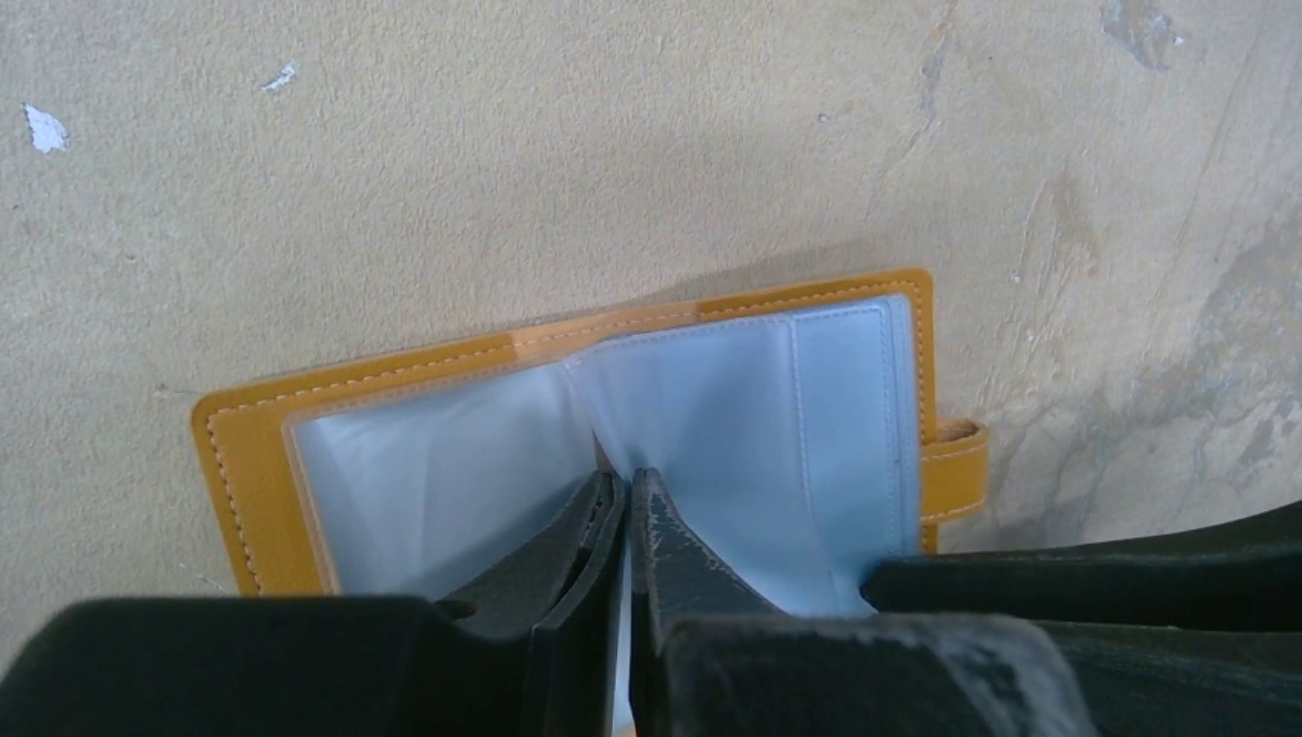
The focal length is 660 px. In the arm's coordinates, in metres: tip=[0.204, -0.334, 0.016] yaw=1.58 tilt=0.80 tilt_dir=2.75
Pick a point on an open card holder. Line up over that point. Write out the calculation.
Open card holder: pixel (246, 461)
Where the gripper would land: (616, 478)
Gap right in the picture ≈ -0.075 m
Gap up in the picture ≈ 0.011 m
Picture right, in the arm's axes = (cos(yaw), sin(yaw)) = (cos(1.58), sin(1.58)) = (-0.009, 1.000)
Picture up, in the arm's axes = (-sin(yaw), cos(yaw)) = (-1.000, -0.009)
Move = gap right * picture right + gap up * picture up = -0.075 * (-0.009, 1.000) + 0.011 * (-1.000, -0.009) = (-0.010, -0.075) m
Goal = tip + move = (0.204, -0.334) + (-0.010, -0.075) = (0.194, -0.409) m
Length of the move = sqrt((-0.010)^2 + (-0.075)^2) = 0.076 m
Already lined up (within 0.02 m)? 0.076 >= 0.02, so no
